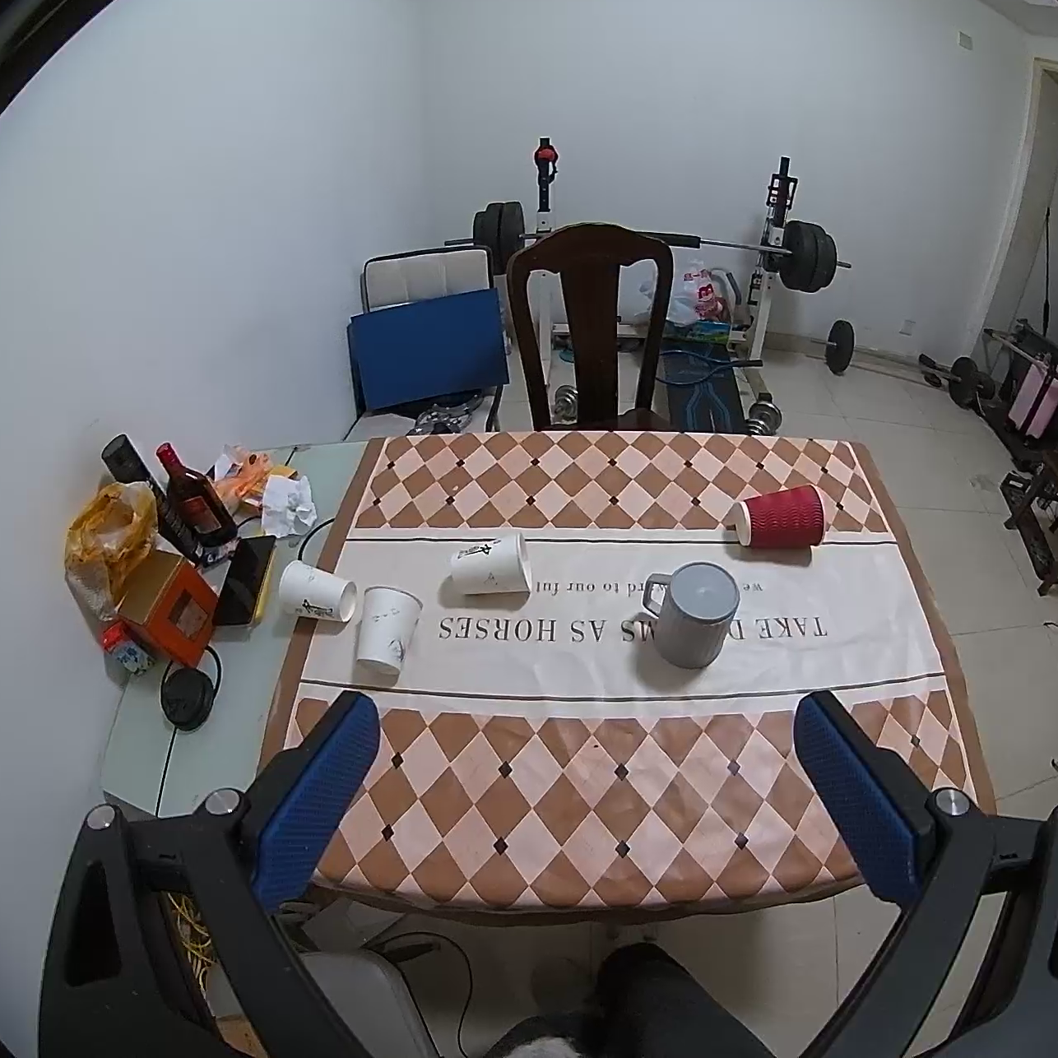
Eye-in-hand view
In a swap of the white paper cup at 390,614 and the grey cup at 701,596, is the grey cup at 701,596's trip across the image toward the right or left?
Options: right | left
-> left
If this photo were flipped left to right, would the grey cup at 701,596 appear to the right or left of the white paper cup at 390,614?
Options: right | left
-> left
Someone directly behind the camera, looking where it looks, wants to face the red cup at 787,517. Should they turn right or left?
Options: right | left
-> right
